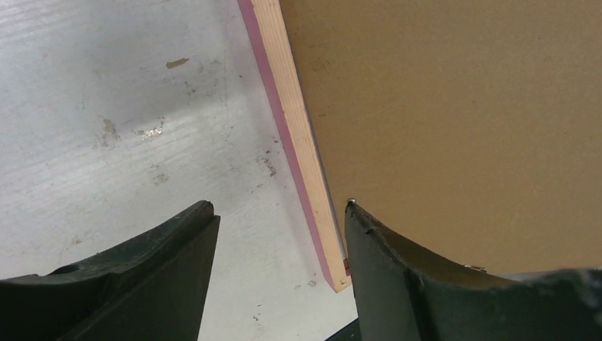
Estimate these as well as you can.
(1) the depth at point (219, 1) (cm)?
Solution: 17.8
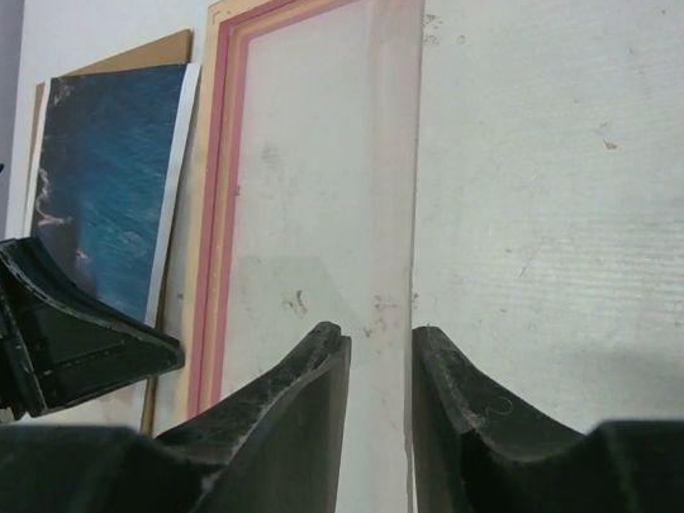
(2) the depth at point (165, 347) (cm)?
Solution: 35.8
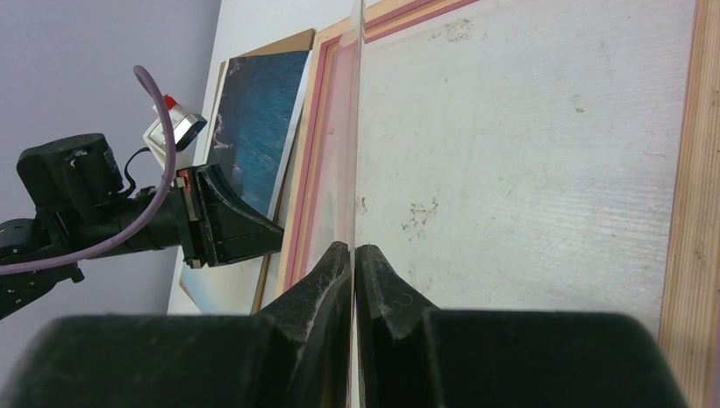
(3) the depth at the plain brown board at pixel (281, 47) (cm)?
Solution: 50.5
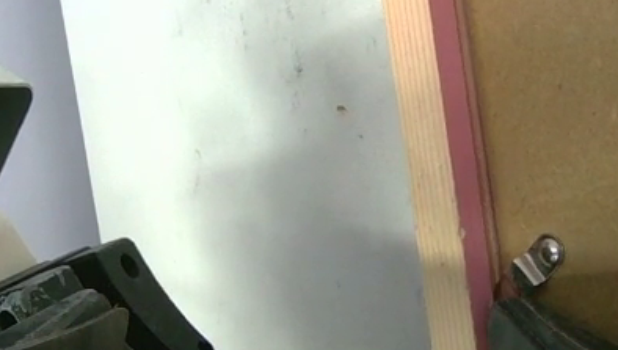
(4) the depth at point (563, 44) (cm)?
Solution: 13.2
